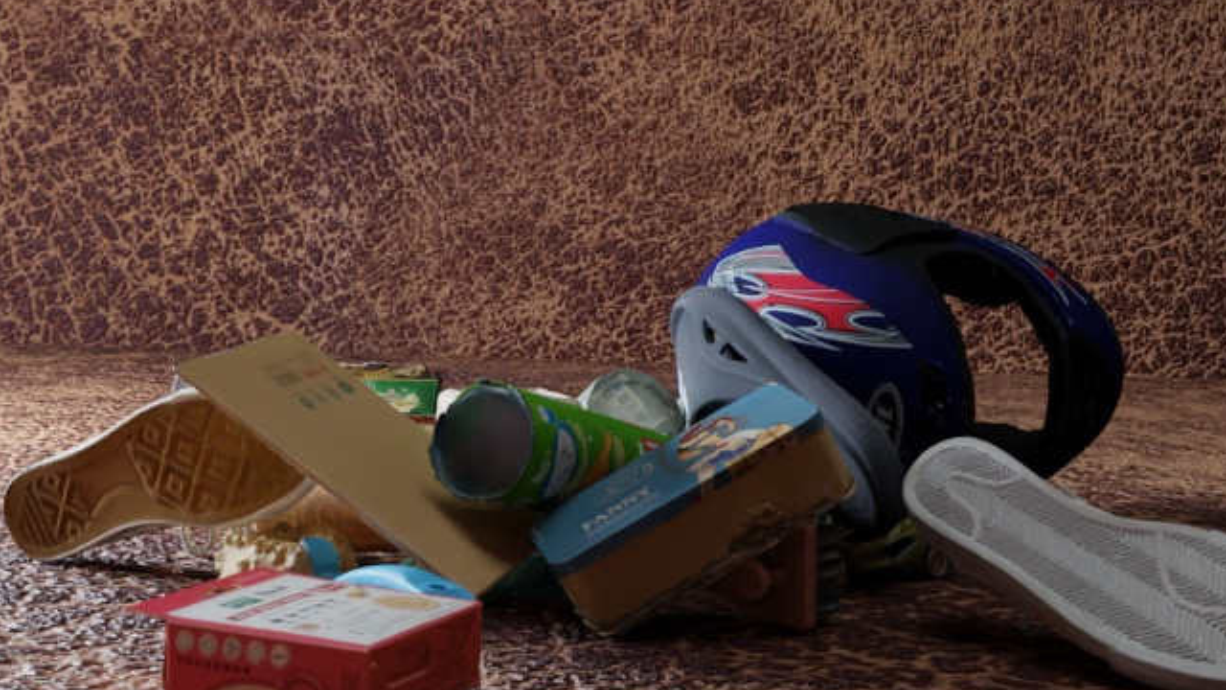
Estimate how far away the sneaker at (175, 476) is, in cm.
109.4
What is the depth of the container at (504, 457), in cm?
115.2
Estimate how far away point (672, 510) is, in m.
0.938
